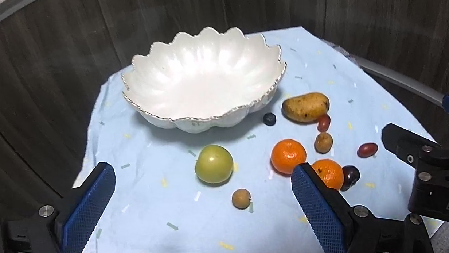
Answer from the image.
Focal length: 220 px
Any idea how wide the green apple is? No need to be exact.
46 millimetres
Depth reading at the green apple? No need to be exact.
249 millimetres
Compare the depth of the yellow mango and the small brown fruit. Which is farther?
the yellow mango
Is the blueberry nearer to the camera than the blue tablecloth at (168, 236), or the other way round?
the blue tablecloth
